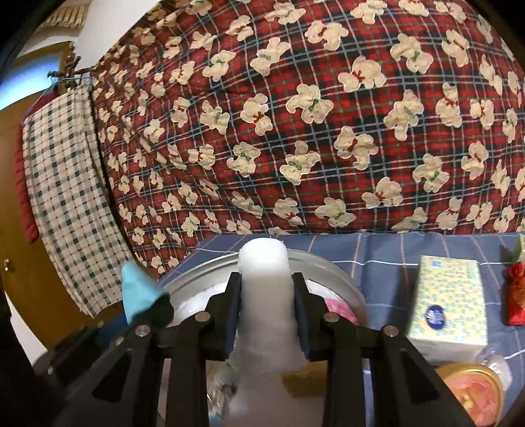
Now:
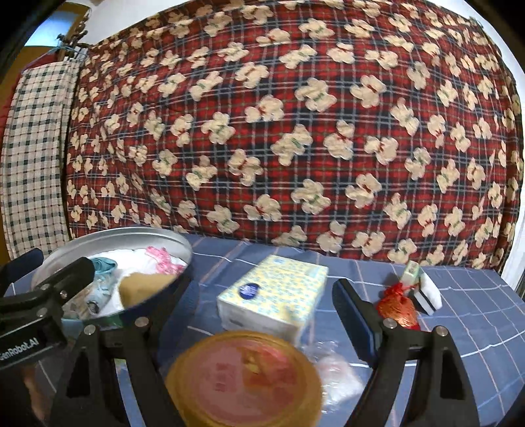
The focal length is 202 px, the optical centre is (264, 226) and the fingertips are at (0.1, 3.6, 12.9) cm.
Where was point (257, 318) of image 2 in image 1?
[449, 346]
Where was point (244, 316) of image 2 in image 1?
[434, 347]
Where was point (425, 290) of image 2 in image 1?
out of view
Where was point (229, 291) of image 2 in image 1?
[416, 324]
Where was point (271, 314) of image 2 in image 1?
[465, 340]
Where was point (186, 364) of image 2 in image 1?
out of view
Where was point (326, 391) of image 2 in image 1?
out of view
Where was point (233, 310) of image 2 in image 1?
[422, 344]
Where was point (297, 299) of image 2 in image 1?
[477, 313]
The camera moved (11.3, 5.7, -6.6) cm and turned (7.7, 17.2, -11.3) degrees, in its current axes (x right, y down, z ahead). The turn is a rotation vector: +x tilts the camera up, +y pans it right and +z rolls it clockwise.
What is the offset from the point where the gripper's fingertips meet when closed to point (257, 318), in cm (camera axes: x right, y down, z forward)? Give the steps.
In image 1: (449, 346)
Lens distortion: too large to triangulate
Depth by eye ~ 18.3 cm
Right of the camera ~ -0.8 cm
Down from the camera ~ 8.9 cm
Offset = (right, down, depth) - fingertips = (-0.8, 8.9, 18.3) - (0.1, 3.6, 12.9) = (-0.9, 5.3, 5.4) cm
Would closing now pinch that exact spot? no
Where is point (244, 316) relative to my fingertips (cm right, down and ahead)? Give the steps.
In image 1: (434, 347)
Lens distortion: too large to triangulate
Depth by eye ~ 19.2 cm
Right of the camera ~ -2.0 cm
Down from the camera ~ 9.2 cm
Offset = (right, down, depth) - fingertips = (-2.0, 9.2, 19.2) - (0.1, 3.6, 12.9) = (-2.1, 5.6, 6.3) cm
Would closing now pinch that exact spot? no
